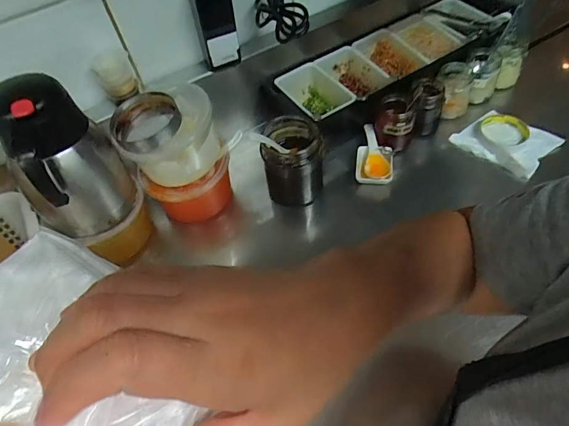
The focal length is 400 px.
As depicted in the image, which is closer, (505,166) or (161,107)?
(161,107)

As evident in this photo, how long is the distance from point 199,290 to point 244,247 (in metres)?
0.567

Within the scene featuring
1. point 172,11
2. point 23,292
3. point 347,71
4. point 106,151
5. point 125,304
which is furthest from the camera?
point 347,71

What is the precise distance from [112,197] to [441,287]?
0.472m

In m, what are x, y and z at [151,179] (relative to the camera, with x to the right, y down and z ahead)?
(-0.202, -0.051, 0.607)

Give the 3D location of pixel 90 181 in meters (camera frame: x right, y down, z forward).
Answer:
(-0.264, -0.042, 0.548)

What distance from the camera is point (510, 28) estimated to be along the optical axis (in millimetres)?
718

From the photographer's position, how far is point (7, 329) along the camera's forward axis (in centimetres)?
18.9

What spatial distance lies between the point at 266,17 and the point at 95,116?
0.320 meters

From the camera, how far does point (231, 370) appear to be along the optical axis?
0.510ft

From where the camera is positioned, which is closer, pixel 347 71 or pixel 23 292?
pixel 23 292

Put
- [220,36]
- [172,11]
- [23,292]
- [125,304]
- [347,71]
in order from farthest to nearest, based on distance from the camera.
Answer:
1. [347,71]
2. [172,11]
3. [220,36]
4. [23,292]
5. [125,304]

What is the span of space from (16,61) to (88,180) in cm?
20.2

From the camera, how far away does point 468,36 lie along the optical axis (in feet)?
2.368

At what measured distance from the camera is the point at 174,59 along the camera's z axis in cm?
81.0

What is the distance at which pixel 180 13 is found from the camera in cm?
66.9

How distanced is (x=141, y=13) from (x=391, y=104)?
464 mm

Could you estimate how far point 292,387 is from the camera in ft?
0.569

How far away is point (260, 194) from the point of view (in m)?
0.824

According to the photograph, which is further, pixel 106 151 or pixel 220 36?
pixel 220 36

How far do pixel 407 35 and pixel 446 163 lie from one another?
260 mm

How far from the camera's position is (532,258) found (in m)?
0.283

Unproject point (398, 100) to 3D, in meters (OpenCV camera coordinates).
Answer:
(0.201, -0.198, 0.709)
